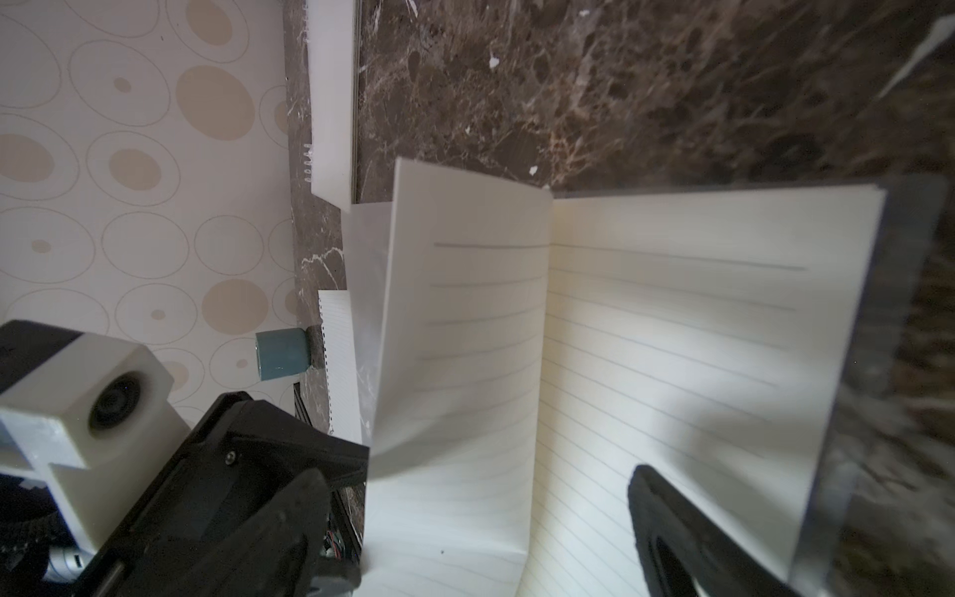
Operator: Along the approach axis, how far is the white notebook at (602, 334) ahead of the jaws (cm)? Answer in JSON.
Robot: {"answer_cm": 4.2}
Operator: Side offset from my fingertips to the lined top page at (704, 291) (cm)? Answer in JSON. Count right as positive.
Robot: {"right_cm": 6.5}
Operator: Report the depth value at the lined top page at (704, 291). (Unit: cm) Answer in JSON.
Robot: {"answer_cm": 9.5}
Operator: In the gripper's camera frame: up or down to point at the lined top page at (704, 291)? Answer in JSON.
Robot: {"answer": "up"}
